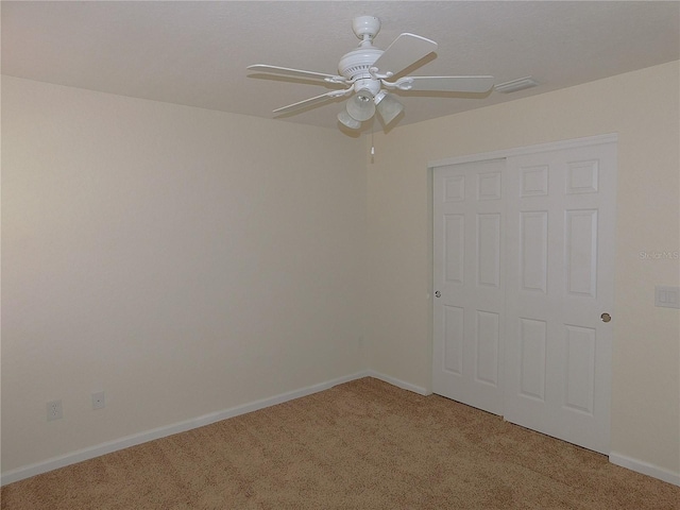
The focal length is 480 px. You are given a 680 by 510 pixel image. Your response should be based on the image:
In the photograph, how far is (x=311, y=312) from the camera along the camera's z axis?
4.40 metres

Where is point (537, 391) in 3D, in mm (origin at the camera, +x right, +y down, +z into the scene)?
(1458, 1010, 3516)

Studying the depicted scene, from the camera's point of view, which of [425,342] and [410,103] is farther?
[425,342]

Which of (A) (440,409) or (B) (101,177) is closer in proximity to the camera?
(B) (101,177)

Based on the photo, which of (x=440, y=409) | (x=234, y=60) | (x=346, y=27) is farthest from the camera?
(x=440, y=409)

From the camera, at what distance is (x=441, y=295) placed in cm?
425

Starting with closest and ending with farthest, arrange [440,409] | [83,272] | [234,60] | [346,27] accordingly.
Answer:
[346,27]
[234,60]
[83,272]
[440,409]

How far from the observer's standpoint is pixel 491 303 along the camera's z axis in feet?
12.7

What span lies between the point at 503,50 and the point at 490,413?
2.76 metres

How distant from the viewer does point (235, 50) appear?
2430 millimetres

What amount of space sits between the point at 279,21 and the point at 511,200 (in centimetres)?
226

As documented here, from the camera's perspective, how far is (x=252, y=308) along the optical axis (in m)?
4.00

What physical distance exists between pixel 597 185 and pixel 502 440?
6.18ft

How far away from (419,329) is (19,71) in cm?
350

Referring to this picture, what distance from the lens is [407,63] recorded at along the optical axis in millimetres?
1824

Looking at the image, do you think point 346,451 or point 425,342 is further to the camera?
point 425,342

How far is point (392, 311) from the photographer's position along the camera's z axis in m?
4.58

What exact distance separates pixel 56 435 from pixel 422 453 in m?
2.43

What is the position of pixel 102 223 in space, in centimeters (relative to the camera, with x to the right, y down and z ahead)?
(-161, -21, 323)

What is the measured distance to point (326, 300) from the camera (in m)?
4.51

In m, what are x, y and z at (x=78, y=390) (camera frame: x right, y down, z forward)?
(-1.75, 0.91, 3.18)

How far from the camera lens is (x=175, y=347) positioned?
3592mm

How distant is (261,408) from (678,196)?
336 centimetres
